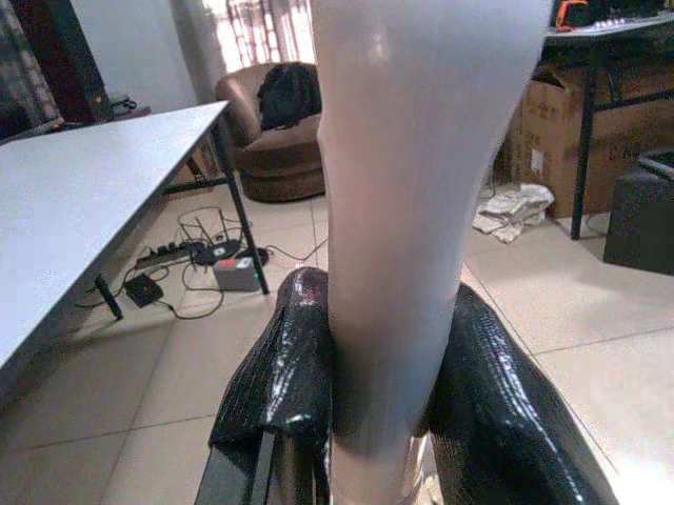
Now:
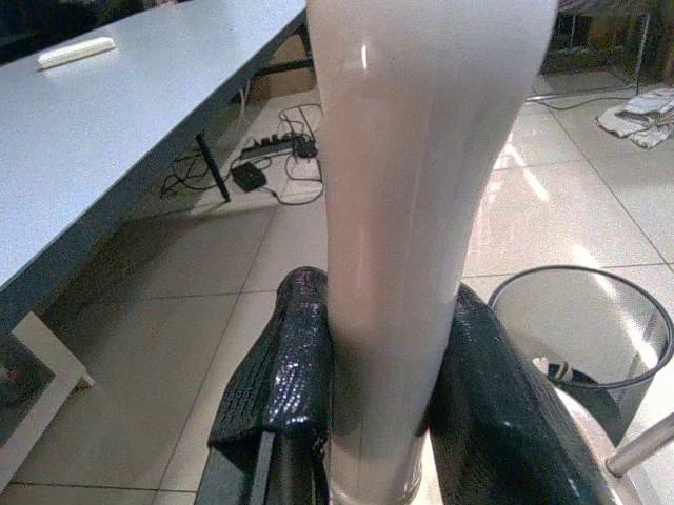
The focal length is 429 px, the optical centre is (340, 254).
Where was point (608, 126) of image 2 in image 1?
[474, 224]
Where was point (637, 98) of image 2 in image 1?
[493, 199]
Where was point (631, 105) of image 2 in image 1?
[490, 206]
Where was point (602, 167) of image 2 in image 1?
[473, 263]
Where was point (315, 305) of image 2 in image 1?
on the gripper
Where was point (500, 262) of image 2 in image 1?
hidden
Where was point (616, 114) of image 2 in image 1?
[480, 213]
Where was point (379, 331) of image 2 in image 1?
moved
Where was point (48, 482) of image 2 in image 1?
out of view
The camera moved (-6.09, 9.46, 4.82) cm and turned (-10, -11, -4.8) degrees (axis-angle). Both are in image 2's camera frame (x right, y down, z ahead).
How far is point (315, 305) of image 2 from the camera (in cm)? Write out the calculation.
Match in image 1: it moves with the camera, so can't triangulate
Depth by eye ≈ 7.6 cm
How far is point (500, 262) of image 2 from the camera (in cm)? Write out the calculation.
Match in image 1: hidden, so can't triangulate
Depth by eye ≈ 101.6 cm
